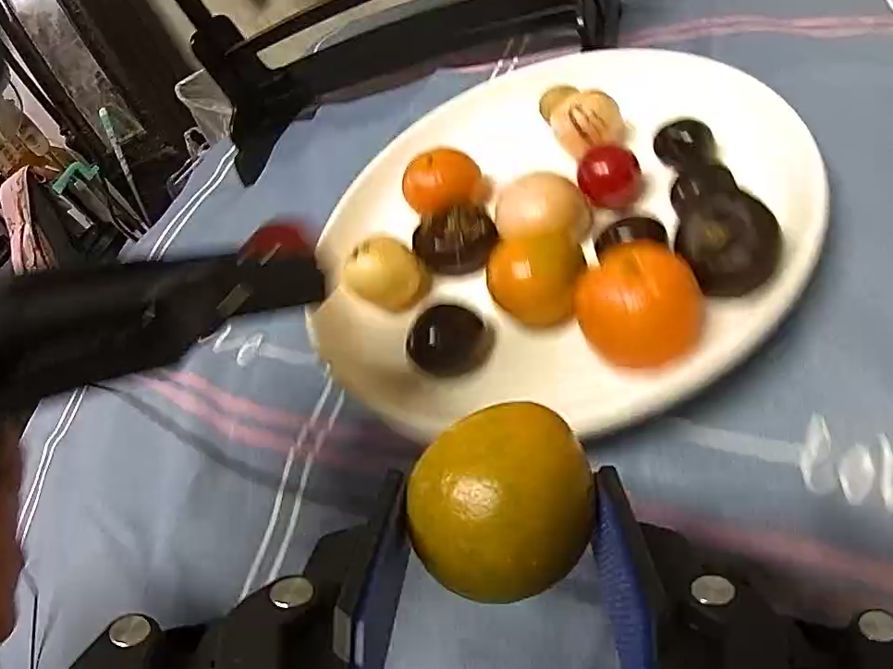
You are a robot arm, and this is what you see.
If a point cloud filter discards everything beyond a cutoff distance, which of the dark brown fruit at (453, 238) or the yellow-green fruit at (499, 505) could survive while the other is cut?
Answer:
The yellow-green fruit
For which would a laser rangefinder at the camera measure a shorter light flight time: the dark brown fruit at (453, 238) or the yellow-green fruit at (499, 505)?
Answer:
The yellow-green fruit
